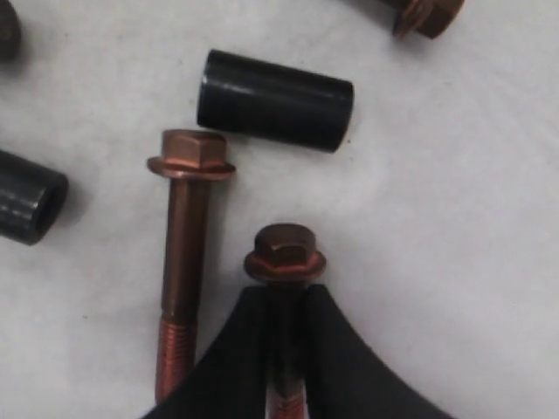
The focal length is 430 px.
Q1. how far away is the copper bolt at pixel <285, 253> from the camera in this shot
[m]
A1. 0.098

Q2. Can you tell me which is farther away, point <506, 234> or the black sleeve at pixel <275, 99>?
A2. point <506, 234>

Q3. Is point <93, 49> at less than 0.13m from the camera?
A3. yes

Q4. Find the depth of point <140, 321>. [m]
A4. 0.110

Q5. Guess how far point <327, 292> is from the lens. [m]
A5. 0.107

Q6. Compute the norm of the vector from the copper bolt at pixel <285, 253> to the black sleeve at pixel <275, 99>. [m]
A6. 0.035

